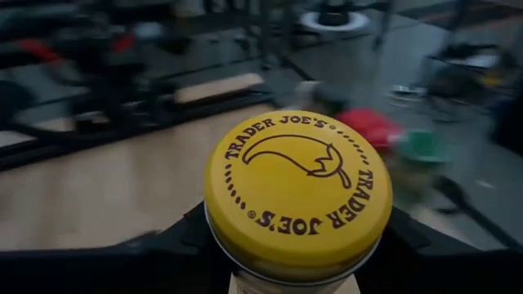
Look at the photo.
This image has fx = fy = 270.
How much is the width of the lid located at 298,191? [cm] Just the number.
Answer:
4.6
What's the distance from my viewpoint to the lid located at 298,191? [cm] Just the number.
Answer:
6.4
